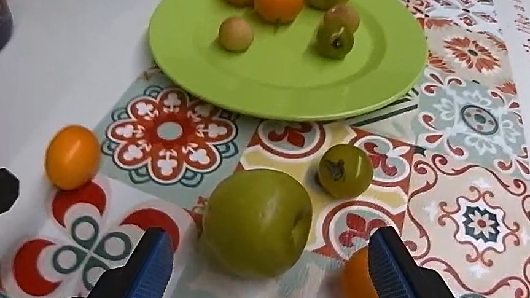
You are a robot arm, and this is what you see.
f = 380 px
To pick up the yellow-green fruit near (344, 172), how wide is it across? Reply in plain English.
2.9 cm or so.
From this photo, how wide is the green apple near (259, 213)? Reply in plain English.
Maybe 4.6 cm.
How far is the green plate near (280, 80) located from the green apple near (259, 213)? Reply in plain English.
I get 13.1 cm.
